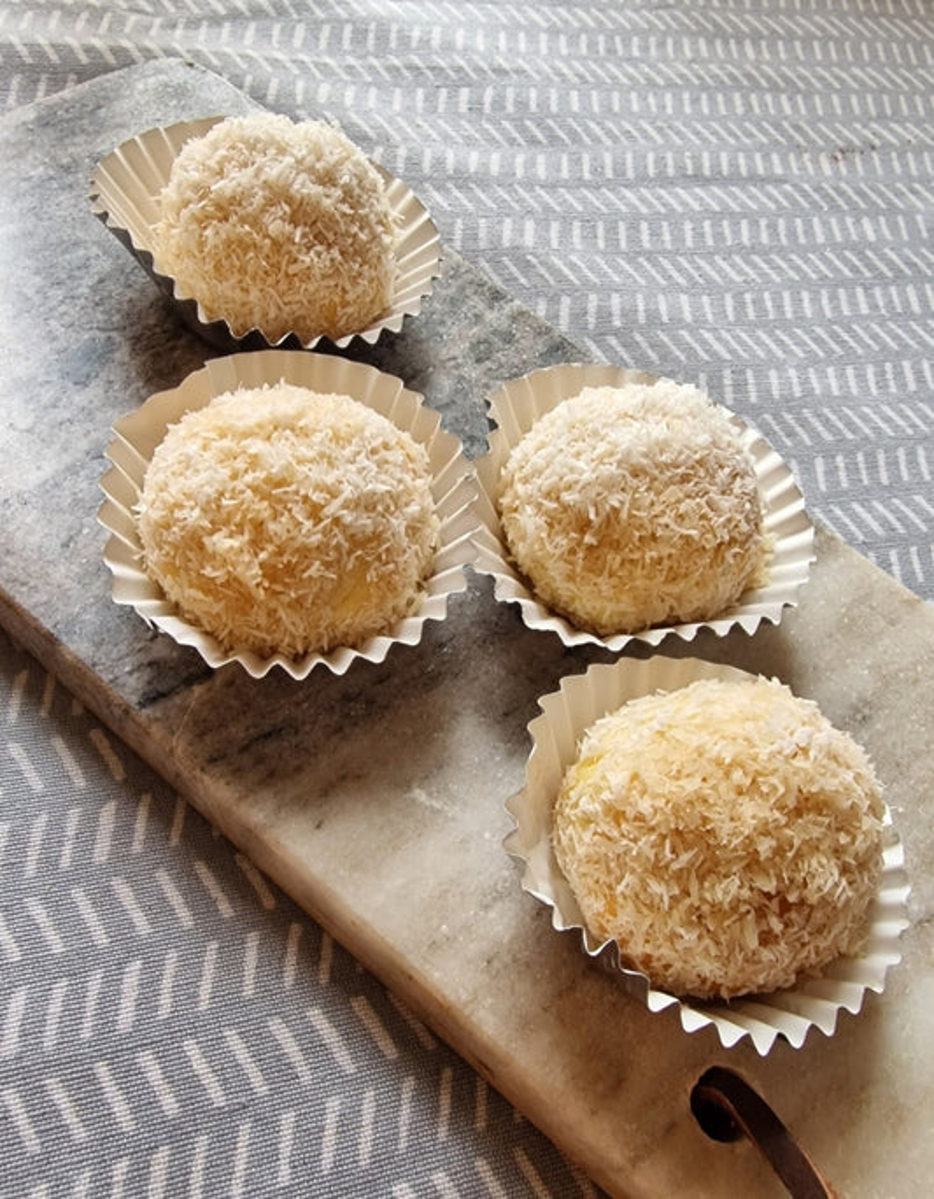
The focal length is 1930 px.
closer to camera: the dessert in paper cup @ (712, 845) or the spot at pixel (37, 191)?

dessert in paper cup @ (712, 845)

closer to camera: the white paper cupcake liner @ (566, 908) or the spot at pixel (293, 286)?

white paper cupcake liner @ (566, 908)

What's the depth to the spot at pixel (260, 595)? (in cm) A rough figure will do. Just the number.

32

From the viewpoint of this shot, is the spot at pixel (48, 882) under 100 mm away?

no

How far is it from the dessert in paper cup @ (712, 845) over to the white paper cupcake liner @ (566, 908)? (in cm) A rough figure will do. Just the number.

3

